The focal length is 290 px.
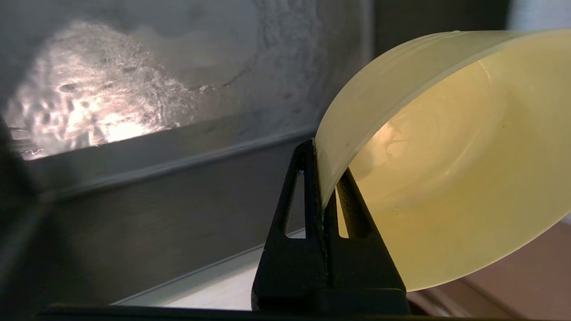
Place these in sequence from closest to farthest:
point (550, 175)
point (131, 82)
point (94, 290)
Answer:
1. point (550, 175)
2. point (94, 290)
3. point (131, 82)

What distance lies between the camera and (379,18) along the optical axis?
15.86 inches

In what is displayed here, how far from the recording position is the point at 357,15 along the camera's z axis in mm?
429

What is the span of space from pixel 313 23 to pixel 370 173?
0.309 m

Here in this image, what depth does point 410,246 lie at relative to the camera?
159 millimetres

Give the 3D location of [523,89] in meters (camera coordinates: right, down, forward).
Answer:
(0.107, -0.034, 0.130)

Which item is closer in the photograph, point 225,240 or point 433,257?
point 433,257

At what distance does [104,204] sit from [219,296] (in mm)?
183

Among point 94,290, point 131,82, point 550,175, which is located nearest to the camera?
point 550,175

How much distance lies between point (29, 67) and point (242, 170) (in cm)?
23.6

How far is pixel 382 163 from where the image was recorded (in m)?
0.170

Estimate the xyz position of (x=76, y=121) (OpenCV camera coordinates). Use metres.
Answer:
(-0.232, -0.047, 0.311)

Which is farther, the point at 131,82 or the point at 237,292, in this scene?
the point at 131,82

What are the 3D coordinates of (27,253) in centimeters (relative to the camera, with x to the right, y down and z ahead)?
(-22.9, 7.9, 25.0)

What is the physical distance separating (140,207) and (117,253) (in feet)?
0.214

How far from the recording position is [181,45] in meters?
0.338

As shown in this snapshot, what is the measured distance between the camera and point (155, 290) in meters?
0.202

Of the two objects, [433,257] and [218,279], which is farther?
[218,279]

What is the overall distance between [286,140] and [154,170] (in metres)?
0.182

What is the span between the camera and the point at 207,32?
347mm

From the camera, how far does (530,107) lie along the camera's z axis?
133 millimetres

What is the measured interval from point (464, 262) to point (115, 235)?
27.8 cm

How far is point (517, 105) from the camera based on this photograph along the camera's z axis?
137mm
